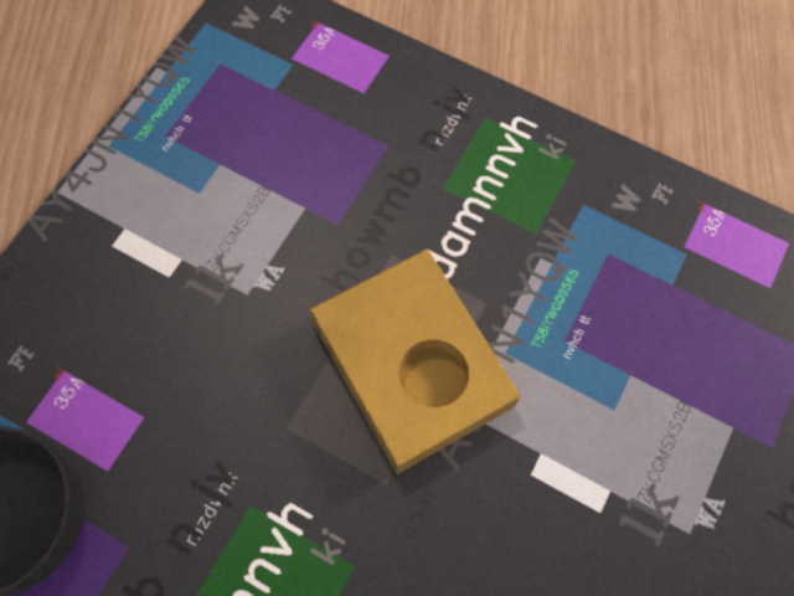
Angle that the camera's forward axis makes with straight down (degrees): 21
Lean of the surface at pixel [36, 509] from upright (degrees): 90
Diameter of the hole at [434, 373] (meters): 0.02
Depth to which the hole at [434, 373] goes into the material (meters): 0.01
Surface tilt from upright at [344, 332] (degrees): 90
